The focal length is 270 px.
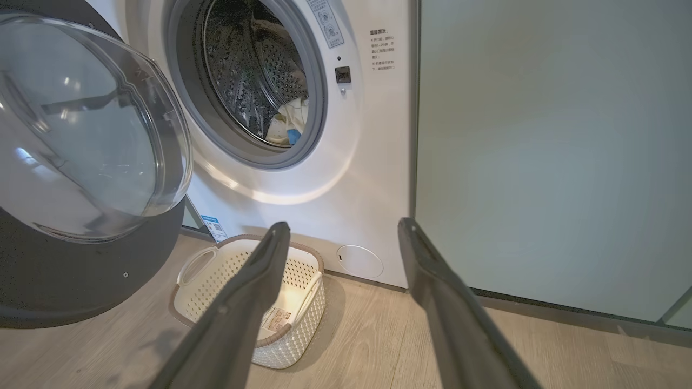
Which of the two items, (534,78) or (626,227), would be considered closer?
(534,78)

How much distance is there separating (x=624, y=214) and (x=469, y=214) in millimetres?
190

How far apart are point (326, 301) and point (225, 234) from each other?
36.1cm

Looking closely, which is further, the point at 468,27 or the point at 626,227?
the point at 626,227

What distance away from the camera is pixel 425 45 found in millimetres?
304

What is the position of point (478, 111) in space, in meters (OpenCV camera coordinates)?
(0.167, -0.100, 0.324)

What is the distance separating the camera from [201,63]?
20.40 inches

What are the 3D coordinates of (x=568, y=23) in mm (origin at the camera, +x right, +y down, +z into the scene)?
(220, -165, 246)

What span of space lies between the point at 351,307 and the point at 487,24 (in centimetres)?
56.3

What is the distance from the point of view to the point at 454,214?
42.4 centimetres

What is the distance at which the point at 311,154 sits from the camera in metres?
0.486

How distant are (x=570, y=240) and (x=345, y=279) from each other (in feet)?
1.500

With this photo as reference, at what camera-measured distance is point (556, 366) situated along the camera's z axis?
0.449 metres

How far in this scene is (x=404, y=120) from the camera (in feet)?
1.193

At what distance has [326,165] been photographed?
48.3 centimetres

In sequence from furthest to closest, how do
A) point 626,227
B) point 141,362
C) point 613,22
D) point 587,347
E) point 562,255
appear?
point 141,362 → point 587,347 → point 562,255 → point 626,227 → point 613,22

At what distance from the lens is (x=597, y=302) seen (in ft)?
1.394
